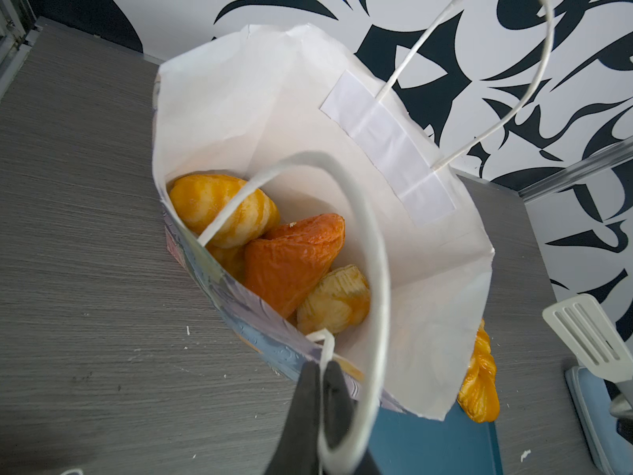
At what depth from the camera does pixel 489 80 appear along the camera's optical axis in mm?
486

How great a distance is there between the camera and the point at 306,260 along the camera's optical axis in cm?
23.9

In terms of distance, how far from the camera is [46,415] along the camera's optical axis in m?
0.257

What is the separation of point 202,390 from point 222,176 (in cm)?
23.5

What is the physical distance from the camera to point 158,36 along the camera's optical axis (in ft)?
1.371

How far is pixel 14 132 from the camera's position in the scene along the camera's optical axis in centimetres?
31.6

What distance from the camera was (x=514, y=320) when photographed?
0.597 meters

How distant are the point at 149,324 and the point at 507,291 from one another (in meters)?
0.709

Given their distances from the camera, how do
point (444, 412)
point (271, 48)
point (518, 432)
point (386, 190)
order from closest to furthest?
point (444, 412) < point (271, 48) < point (386, 190) < point (518, 432)

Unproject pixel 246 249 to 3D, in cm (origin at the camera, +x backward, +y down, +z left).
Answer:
(-26.4, 1.1, 6.9)

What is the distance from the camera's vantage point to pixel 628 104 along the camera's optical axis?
1.753ft

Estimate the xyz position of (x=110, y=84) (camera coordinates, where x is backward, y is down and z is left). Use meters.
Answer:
(-0.385, -0.211, 0.305)

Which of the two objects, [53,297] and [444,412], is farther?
[53,297]

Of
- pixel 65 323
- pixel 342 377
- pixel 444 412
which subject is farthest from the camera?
pixel 65 323

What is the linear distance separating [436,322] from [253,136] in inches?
8.04

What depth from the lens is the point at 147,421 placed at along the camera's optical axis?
0.285 metres

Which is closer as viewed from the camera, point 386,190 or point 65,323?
point 386,190

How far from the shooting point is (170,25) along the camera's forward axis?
407mm

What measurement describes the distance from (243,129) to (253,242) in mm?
97

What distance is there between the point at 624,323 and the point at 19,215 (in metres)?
1.099

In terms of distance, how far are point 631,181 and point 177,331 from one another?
38.90 inches

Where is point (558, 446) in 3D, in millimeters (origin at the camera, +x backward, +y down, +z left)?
(-525, 378, -469)

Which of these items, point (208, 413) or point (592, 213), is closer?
point (208, 413)
